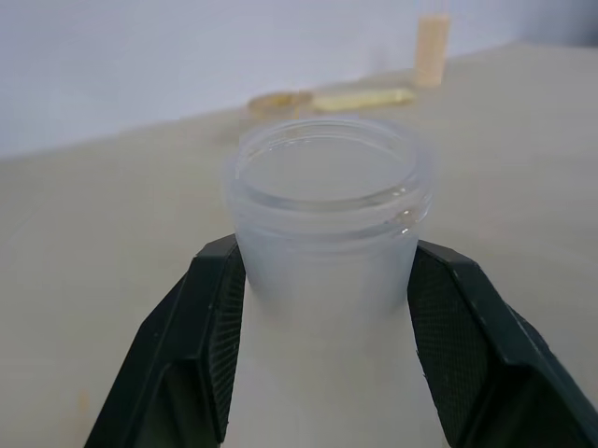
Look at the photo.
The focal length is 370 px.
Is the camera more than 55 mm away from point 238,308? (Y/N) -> Y.
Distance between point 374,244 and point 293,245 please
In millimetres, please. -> 17 mm.
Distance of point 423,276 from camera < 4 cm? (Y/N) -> N.
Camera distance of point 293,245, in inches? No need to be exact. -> 3 in.
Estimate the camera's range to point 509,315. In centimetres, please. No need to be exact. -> 6 cm.
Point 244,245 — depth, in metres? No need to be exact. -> 0.08 m.
